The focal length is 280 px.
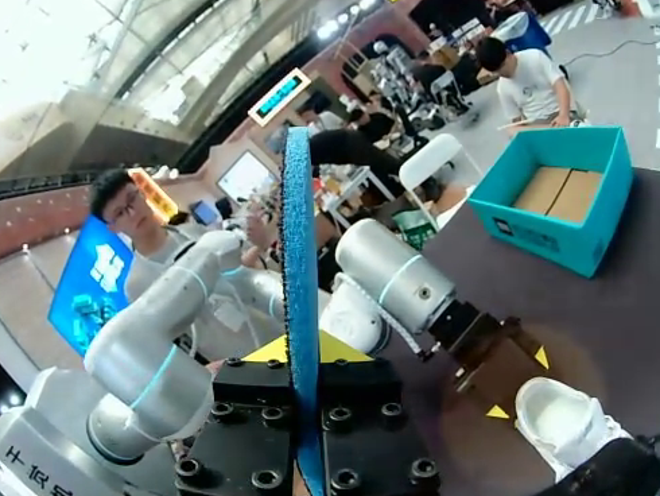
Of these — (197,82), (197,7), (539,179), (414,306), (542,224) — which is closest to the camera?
(414,306)

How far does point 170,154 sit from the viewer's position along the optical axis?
6283 mm

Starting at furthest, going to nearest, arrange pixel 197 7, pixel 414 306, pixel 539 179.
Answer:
1. pixel 197 7
2. pixel 539 179
3. pixel 414 306

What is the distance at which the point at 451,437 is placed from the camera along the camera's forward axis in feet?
1.330

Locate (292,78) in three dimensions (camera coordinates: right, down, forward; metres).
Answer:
(-0.887, -4.293, 6.267)

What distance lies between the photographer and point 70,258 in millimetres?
1016

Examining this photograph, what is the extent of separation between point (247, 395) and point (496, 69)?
176.9cm

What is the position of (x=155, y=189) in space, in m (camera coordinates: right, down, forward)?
(-3.043, -0.991, 4.218)

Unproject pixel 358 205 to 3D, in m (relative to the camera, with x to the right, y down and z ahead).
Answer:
(0.316, -0.457, 3.044)

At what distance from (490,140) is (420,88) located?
1805 millimetres

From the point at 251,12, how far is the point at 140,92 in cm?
304.6

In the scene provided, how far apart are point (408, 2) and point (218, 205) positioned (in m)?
5.840

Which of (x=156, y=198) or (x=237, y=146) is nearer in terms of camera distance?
(x=156, y=198)

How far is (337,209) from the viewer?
9.302 feet

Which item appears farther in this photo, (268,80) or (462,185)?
(268,80)

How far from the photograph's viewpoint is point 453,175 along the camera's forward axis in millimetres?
2711

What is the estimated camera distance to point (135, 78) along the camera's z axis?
377.4 cm

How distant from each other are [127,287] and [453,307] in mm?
983

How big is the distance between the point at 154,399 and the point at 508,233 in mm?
760

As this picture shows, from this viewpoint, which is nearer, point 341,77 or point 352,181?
point 352,181

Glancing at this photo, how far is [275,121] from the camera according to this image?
6618 millimetres

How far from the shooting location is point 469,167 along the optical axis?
8.456ft

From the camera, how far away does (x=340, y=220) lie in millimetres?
2634
